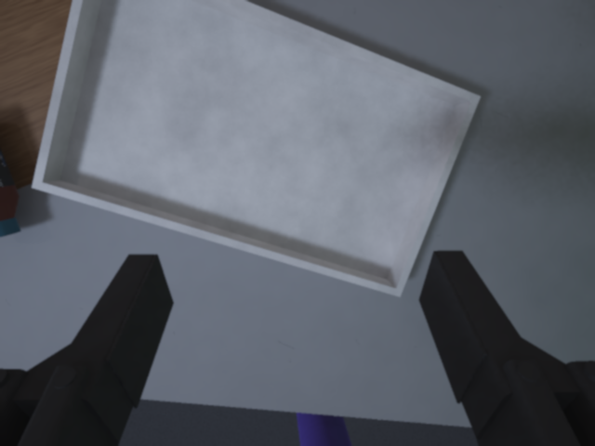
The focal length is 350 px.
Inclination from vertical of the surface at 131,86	90 deg
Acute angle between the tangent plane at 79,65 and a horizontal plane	90 deg
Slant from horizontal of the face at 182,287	0 deg
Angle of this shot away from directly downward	12 deg
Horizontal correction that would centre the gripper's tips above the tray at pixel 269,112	5.5 centimeters
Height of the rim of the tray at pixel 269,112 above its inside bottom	2.6 centimeters
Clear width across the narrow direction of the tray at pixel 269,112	18.4 centimeters
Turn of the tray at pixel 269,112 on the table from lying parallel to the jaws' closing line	19 deg
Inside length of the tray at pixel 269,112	32.7 centimeters
